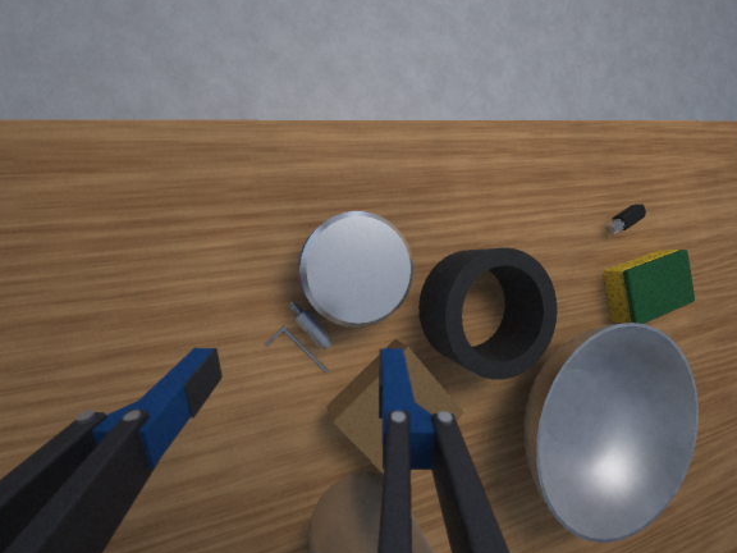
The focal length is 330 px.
Range to the spot at [425, 32]? About 97.9 centimetres
Which has more distance from the camera: the hex key near [300, 344] or the sponge near [649, 286]? The sponge
What's the camera's distance to the can near [356, 269]? About 23.5 centimetres
Measured from the camera, is the box near [364, 403] farther than the bowl near [612, 429]? No
Let me know the depth of the plug near [626, 219]. About 33.1 centimetres
